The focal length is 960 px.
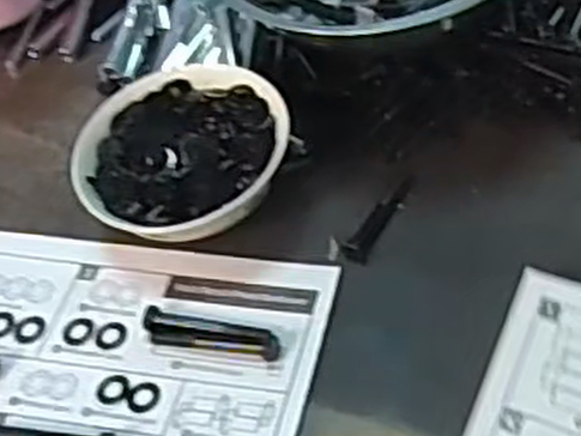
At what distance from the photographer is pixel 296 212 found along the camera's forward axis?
0.671 m

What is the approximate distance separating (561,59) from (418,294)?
0.630ft

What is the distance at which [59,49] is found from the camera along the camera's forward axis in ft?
2.689

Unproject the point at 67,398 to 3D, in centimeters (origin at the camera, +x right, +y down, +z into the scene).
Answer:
(-12.9, 10.5, 61.2)

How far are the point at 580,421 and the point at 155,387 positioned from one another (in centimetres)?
25.1

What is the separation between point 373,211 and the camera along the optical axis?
2.178ft

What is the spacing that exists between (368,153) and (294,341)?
160 millimetres

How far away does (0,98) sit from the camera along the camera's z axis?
31.85 inches

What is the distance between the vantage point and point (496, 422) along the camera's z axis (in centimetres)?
53.1

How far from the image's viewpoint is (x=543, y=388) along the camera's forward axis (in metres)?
0.537

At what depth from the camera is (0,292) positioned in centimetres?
67.7

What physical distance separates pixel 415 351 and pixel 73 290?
0.231 m

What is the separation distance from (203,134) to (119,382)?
0.168 metres

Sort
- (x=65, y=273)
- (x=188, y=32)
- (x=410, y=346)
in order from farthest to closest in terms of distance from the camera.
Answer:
(x=188, y=32) > (x=65, y=273) > (x=410, y=346)

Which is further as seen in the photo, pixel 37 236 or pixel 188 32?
pixel 188 32

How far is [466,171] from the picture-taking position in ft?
2.211

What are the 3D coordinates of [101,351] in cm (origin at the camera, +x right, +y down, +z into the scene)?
(-11.4, 8.0, 63.0)

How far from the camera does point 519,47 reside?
2.121ft

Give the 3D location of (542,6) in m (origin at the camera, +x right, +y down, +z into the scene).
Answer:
(0.187, -0.156, 0.683)

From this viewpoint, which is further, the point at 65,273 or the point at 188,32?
the point at 188,32

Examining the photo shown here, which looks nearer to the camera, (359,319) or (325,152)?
(359,319)

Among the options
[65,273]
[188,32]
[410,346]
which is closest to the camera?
[410,346]

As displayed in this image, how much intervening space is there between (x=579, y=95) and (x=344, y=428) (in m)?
0.284
